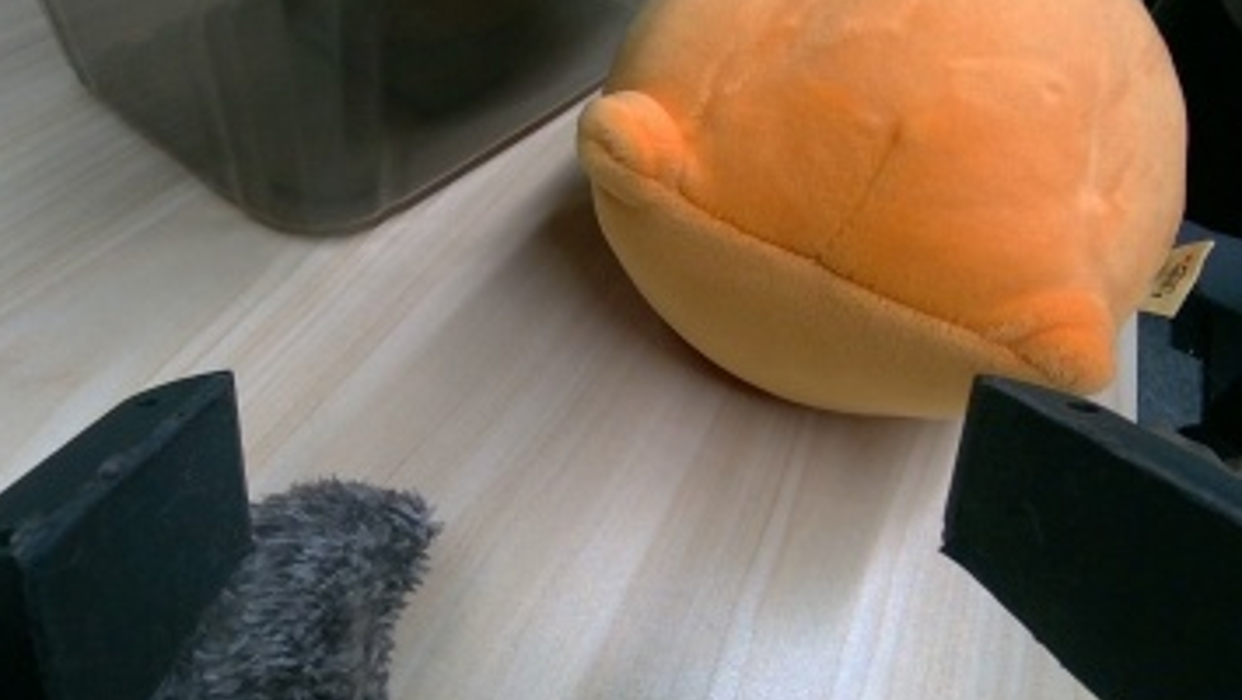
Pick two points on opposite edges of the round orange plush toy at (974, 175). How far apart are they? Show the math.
Actual size ~ 11.9 cm
Opposite edges: (589, 175), (1184, 175)
Size in pixels = 1184 - 589 = 595 px
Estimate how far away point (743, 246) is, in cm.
14.6
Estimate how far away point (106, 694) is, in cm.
6.5
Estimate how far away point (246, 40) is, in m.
0.17
